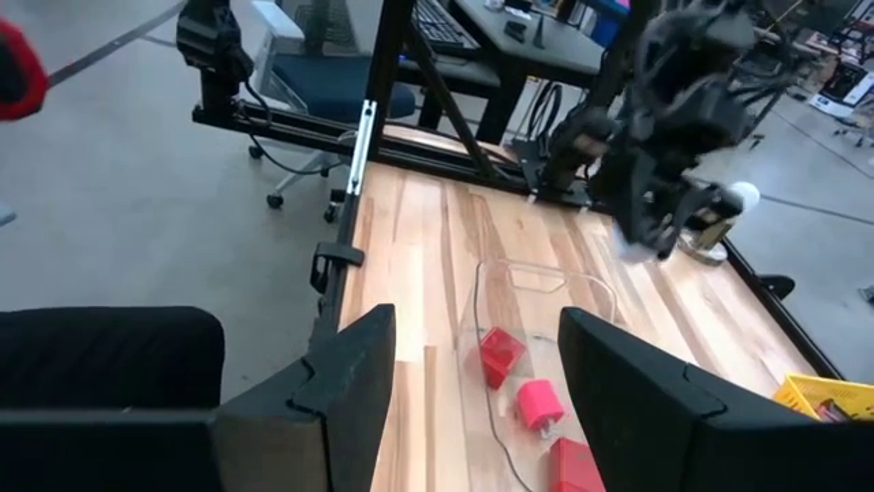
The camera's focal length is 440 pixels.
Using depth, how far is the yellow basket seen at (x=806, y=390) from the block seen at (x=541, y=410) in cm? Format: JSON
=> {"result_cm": 40.1}
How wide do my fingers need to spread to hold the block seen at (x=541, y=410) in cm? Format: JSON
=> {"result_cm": 4.1}
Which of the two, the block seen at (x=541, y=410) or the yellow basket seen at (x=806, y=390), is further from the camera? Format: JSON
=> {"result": "yellow basket"}
